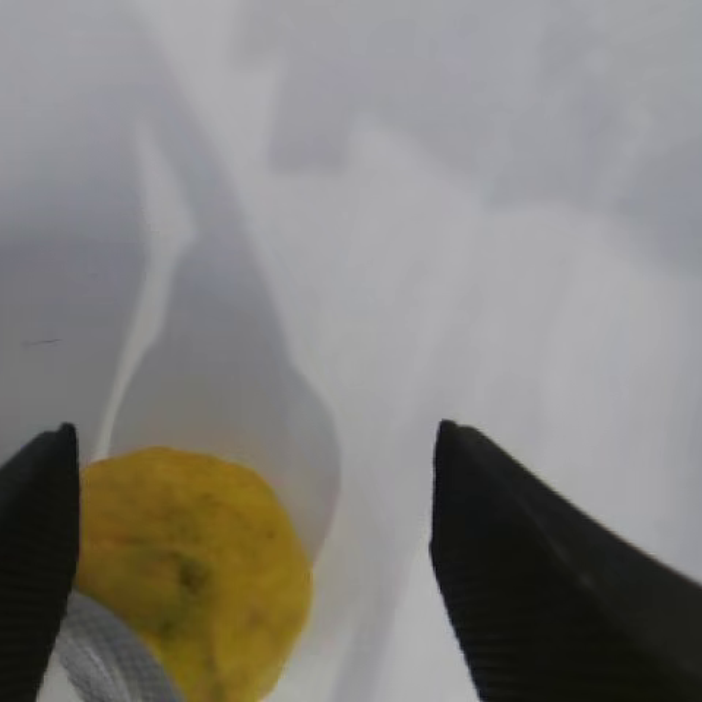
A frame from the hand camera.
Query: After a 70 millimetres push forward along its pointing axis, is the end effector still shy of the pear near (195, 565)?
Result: No.
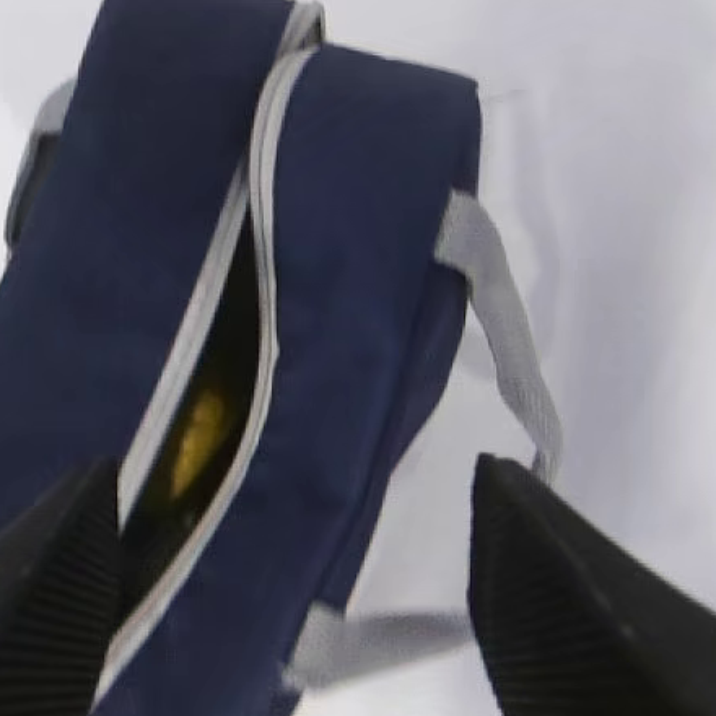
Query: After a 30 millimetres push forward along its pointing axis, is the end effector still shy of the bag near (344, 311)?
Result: Yes.
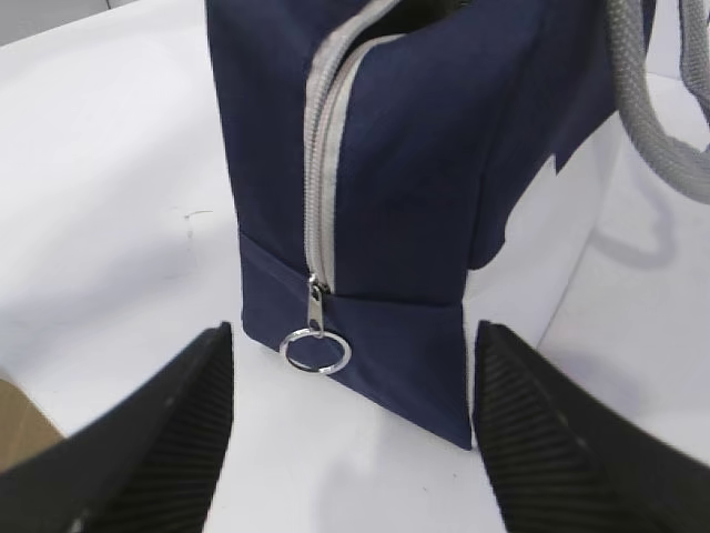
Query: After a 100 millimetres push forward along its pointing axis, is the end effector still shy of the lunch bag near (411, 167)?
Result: No.
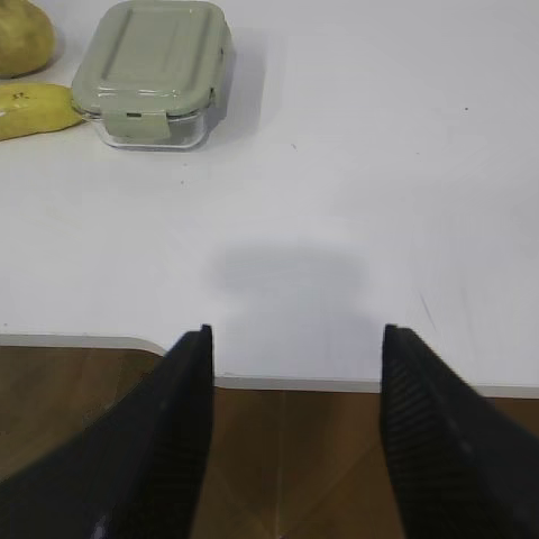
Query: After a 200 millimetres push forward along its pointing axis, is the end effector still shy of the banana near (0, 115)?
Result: Yes.
